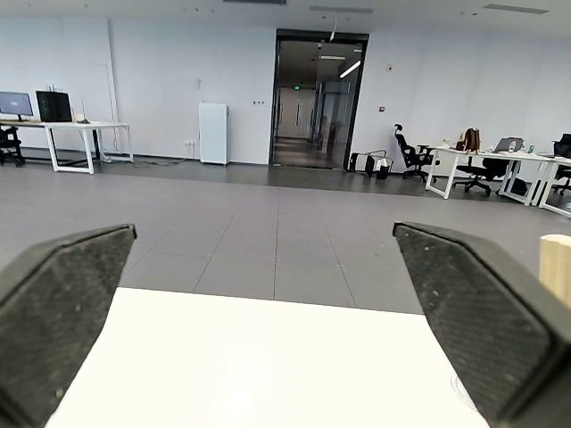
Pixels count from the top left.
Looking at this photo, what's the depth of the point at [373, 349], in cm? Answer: It's 38.0 centimeters away.
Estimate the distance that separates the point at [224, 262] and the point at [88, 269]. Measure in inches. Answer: I'd say 70.1 inches.
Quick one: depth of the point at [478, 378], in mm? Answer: The point at [478, 378] sits about 62 millimeters away.
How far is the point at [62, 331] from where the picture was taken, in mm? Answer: The camera is 62 millimeters from the point at [62, 331].
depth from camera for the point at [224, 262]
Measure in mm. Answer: Maybe 1805 millimeters.
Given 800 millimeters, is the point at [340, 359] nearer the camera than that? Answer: yes
